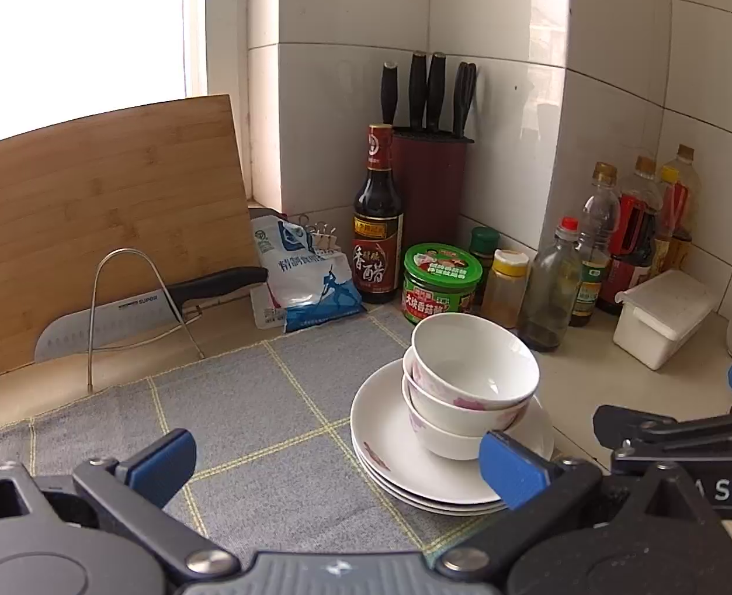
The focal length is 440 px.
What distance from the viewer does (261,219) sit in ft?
1.743

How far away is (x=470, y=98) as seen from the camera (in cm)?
54.0

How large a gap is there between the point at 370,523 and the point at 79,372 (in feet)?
1.259

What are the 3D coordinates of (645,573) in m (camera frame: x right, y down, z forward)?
(0.041, 0.038, 0.043)

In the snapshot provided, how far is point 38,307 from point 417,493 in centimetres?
41.7

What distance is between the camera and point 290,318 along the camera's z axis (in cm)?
53.1

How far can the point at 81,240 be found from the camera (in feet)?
1.289

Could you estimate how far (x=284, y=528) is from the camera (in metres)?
0.301

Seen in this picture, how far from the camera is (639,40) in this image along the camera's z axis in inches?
19.96

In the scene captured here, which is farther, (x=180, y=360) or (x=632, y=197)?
(x=632, y=197)

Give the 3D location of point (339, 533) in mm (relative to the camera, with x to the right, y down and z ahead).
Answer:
(-19, 182, 301)

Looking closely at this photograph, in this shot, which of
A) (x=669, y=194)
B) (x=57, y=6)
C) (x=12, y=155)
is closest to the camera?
(x=12, y=155)

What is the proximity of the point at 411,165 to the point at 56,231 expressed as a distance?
43.8cm

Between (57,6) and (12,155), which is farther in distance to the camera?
(57,6)

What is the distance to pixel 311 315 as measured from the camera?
1.757 ft

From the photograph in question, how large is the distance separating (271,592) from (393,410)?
1.171 feet

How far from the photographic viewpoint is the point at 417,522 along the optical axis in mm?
313

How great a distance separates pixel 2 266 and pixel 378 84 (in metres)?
0.542

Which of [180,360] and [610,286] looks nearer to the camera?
[180,360]

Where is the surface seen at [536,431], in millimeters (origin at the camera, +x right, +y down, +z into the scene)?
(152, 116, 353)

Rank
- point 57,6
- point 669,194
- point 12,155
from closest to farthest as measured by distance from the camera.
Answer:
point 12,155
point 57,6
point 669,194

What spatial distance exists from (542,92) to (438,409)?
41.0cm

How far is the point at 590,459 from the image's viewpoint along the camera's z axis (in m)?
0.373
